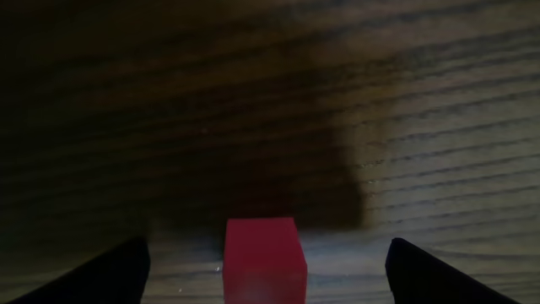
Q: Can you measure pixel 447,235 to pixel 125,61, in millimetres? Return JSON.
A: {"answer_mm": 141}
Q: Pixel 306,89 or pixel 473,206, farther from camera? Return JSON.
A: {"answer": "pixel 473,206"}
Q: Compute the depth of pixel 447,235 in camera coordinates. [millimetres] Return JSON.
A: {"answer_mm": 117}
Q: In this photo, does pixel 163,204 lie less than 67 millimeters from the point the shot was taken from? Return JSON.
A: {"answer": false}
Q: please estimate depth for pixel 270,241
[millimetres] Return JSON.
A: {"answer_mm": 87}
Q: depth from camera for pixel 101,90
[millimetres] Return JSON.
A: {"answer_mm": 86}
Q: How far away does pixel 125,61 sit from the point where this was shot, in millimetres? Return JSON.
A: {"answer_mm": 83}
